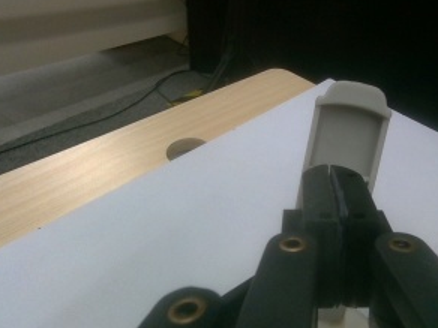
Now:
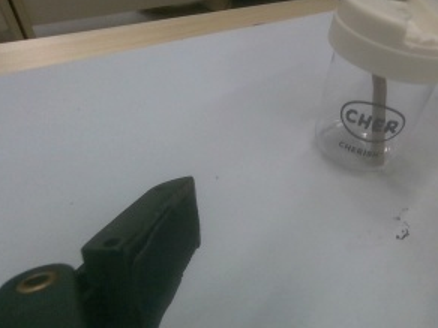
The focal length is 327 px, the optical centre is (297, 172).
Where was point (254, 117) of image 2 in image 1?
out of view
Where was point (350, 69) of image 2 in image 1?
out of view
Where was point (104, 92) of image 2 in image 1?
out of view
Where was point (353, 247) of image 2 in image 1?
out of view
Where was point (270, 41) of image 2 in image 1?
[180, 195]
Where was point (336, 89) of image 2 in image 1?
out of view
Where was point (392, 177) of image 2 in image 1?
out of view
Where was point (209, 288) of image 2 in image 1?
out of view
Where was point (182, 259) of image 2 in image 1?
on the gripper
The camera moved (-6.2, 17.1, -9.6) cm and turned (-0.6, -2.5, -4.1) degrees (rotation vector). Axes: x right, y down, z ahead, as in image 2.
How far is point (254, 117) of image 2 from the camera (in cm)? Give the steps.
Match in image 1: out of view, so can't triangulate
Depth ≈ 28.2 cm
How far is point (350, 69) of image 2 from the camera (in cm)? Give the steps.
Match in image 1: out of view, so can't triangulate
Depth ≈ 19.9 cm
